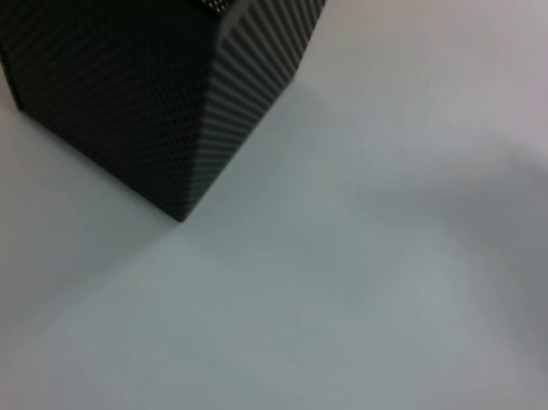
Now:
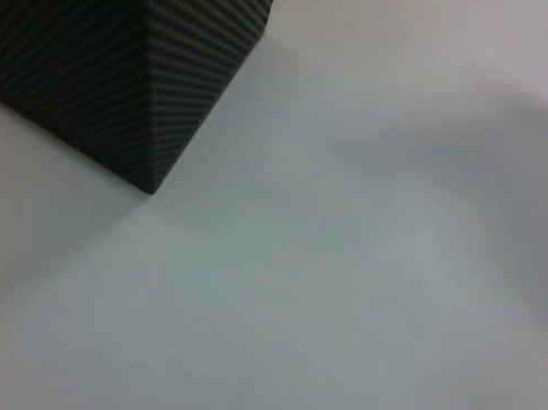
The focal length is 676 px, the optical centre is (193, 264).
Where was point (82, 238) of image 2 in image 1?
[113, 259]
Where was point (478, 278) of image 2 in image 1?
[487, 321]
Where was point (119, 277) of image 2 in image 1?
[146, 298]
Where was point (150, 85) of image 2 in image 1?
[202, 120]
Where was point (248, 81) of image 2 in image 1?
[277, 122]
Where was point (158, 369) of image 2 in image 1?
[179, 389]
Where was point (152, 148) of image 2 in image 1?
[191, 178]
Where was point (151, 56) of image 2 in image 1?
[209, 93]
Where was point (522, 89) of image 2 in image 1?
[534, 146]
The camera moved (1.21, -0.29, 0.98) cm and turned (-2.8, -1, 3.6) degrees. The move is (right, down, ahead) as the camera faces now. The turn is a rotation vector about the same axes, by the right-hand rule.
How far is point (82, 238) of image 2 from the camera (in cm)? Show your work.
Same point in image 1: (113, 259)
Lens distortion: small
With the camera's turn undone = (113, 259) rotated by (2.8, 1, -3.6) degrees = (124, 231)
Shift in x = 124 − 82 = 42 px
Pixels from centre = 124 − 193 = -69 px
Depth = (focal length × move right − pixels from centre × move ahead) ÷ shift = (676 × 1.21 − (-69) × 0.98) ÷ 42 = (817.96 − (-67.62)) ÷ 42 = 885.58 ÷ 42 = 21.1 cm
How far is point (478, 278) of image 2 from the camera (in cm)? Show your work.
Same point in image 1: (487, 321)
Lens distortion: small
With the camera's turn undone = (487, 321) rotated by (2.8, 1, -3.6) degrees = (502, 269)
Shift in x = 502 − 478 = 24 px
Pixels from centre = 502 − 193 = 309 px
Depth = (focal length × move right − pixels from centre × move ahead) ÷ shift = (676 × 1.21 − 309 × 0.98) ÷ 24 = (817.96 − 302.82) ÷ 24 = 515.14 ÷ 24 = 21.5 cm
